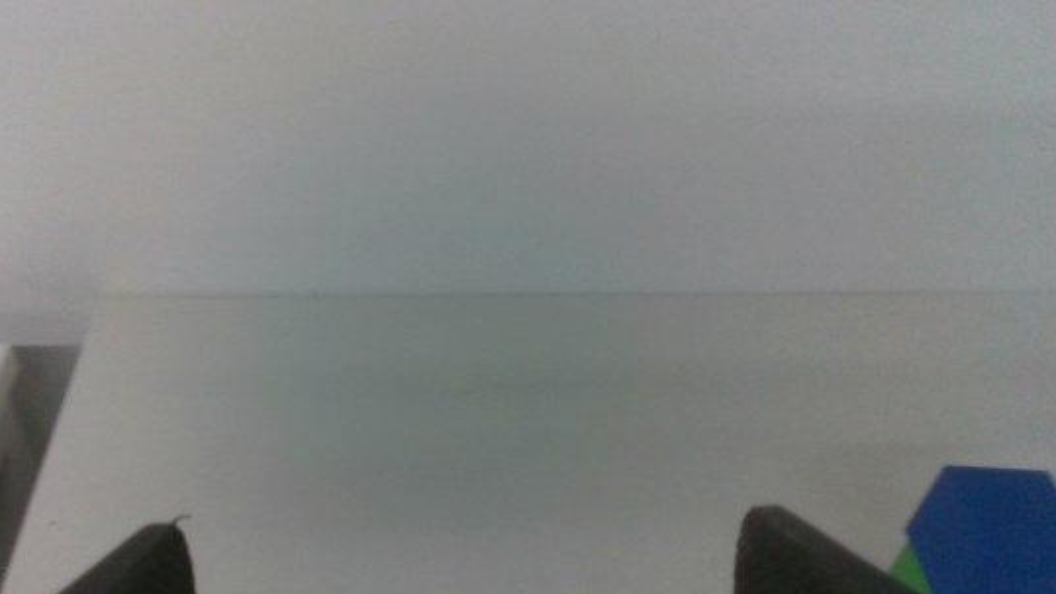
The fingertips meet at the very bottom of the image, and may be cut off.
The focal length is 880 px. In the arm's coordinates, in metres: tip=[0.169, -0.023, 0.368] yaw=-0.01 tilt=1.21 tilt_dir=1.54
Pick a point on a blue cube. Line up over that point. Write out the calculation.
Blue cube: pixel (984, 544)
Spot straight below the gripper: below the image
Offset right in the image ≈ 0.243 m
Offset up in the image ≈ 0.155 m
Image right, in the arm's axes = (cos(yaw), sin(yaw)) = (cos(-0.01), sin(-0.01)) = (1.000, -0.010)
Image up, in the arm's axes = (-sin(yaw), cos(yaw)) = (0.010, 1.000)
Move = offset right × image right + offset up × image up = 0.243 × (1.000, -0.010) + 0.155 × (0.010, 1.000) = (0.245, 0.153) m
Goal = tip + move = (0.169, -0.023) + (0.245, 0.153) = (0.414, 0.130) m
Length of the move = √(0.245² + 0.153²) = 0.289 m
Lined up to begin with (within 0.02 m)? 0.289 ≥ 0.02, so no
